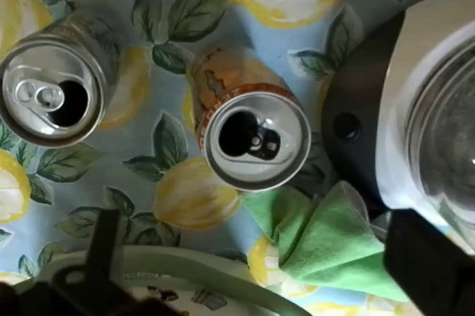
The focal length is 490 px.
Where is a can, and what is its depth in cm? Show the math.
Pixel: (251, 130)
Endpoints: (196, 125), (302, 109)
Size in pixels = sqrt((302 - 196)**2 + (125 - 109)**2) = 107 px
Real size ~ 5.3 cm
Depth = focal length * real size / size in pixels = 490 * 5.3 / 107 = 24.3 cm
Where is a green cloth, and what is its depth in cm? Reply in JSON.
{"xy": [320, 234], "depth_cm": 39.5}
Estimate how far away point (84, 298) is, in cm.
10.7
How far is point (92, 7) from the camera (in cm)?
36.8
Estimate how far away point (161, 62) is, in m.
0.384
